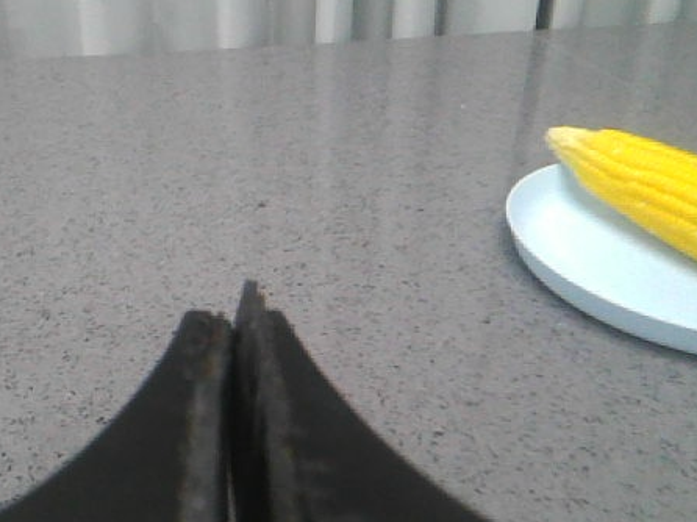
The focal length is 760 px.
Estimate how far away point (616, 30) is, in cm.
82.2
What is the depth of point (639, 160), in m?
0.42
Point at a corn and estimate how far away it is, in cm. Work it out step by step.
Pixel: (675, 193)
Edge pixels: (633, 220), (673, 147)
Size in the image = √((673 − 633)² + (220 − 147)²) = 83 px
Physical size ≈ 4.7 cm
Distance from the camera = focal length × physical size ÷ size in the image = 760 × 4.7 ÷ 83 = 43.0 cm
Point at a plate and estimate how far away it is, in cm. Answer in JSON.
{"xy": [599, 260], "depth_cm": 41.0}
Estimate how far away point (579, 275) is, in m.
0.40
